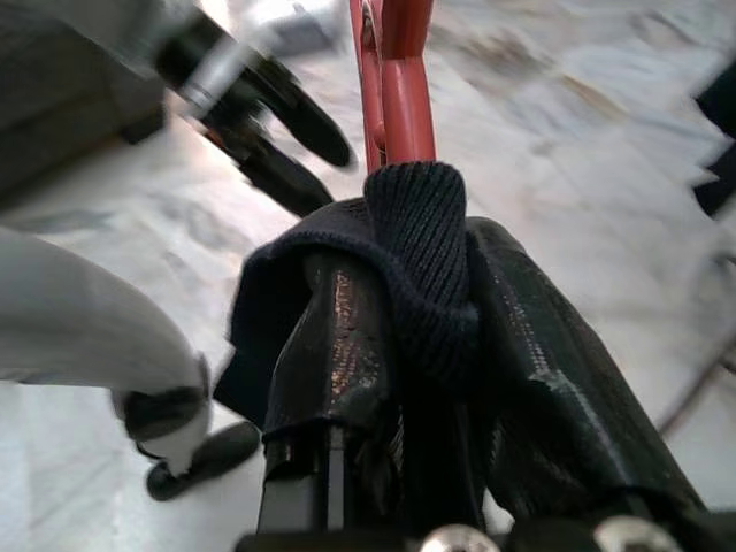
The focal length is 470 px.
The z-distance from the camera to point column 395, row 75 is 10.5 cm.
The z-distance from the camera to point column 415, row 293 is 6.5 cm.
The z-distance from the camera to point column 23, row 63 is 87.2 cm.
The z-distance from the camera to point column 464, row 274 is 6.9 cm.
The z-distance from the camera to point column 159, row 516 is 75.4 cm.
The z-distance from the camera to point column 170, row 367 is 42.2 cm.
